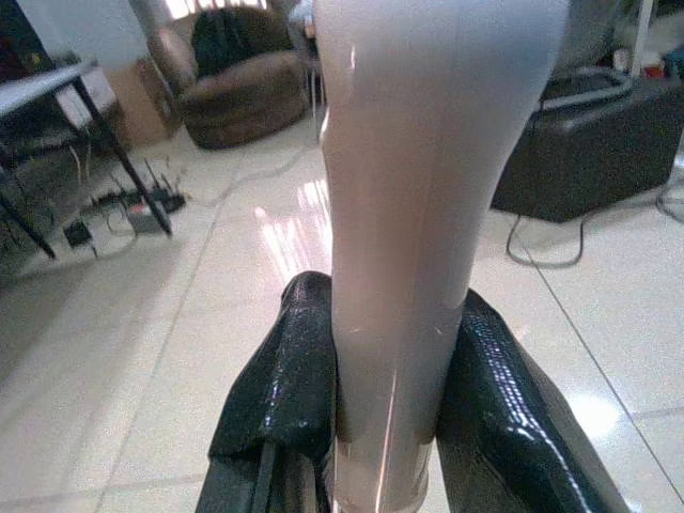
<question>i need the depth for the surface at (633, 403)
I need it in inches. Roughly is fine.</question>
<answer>31</answer>
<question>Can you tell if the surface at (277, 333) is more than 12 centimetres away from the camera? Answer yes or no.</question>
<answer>No.</answer>
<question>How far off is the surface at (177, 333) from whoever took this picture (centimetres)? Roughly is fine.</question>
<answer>119</answer>
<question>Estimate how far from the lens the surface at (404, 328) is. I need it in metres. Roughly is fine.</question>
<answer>0.06</answer>
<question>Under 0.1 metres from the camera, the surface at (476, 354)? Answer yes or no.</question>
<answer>Yes.</answer>
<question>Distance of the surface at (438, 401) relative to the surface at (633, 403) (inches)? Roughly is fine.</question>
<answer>35</answer>
